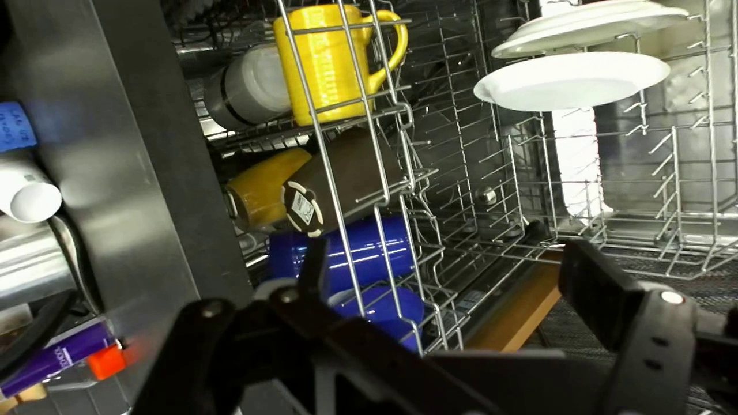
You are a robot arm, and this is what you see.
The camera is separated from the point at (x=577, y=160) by 0.724 metres.
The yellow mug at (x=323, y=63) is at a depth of 0.385 metres.
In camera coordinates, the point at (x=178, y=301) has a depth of 0.324 metres.
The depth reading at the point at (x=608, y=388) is 0.074 metres.
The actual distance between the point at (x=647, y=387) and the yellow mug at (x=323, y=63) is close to 0.361 metres.
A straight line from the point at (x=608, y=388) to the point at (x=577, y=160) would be 0.731 metres long.
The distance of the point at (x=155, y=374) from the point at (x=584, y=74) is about 0.528 metres.
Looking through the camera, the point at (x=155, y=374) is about 0.085 metres away.
